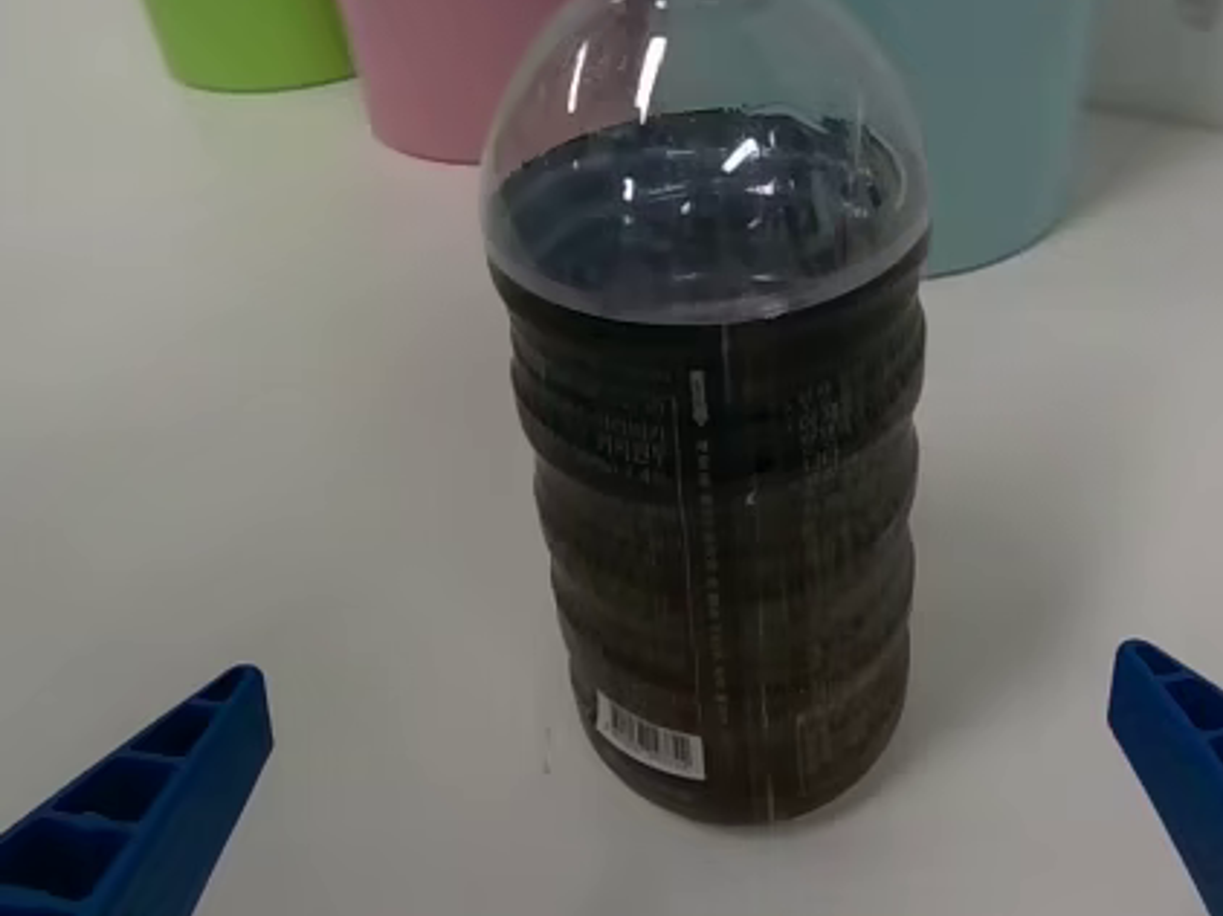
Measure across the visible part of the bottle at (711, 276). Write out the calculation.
Real size ≈ 6.3 cm
Opposite edges: (491, 276), (920, 276)
Apparent size = 920 - 491 = 429 px
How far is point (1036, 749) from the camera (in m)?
0.232
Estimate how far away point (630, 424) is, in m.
0.164
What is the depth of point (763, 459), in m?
0.165
